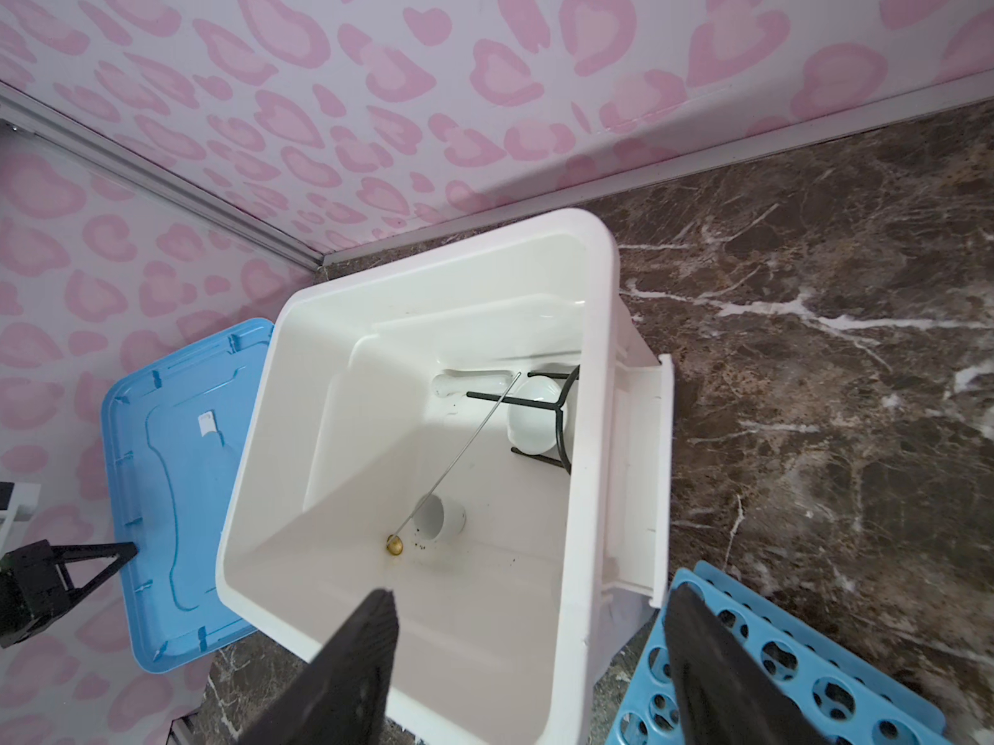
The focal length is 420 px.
**Question:** can u tell if the white pestle at (470, 385) is left or right of gripper
Options: right | left
**Answer:** left

**Question:** How far is it from the fingertips to the white cup at (441, 519)?
Options: 0.308 meters | 0.607 meters | 0.079 meters | 0.156 meters
**Answer:** 0.308 meters

**Question:** Tool tip moves 0.7 meters along its heading. Still short of the white pestle at (470, 385) afterwards?
Options: Yes | No
**Answer:** No

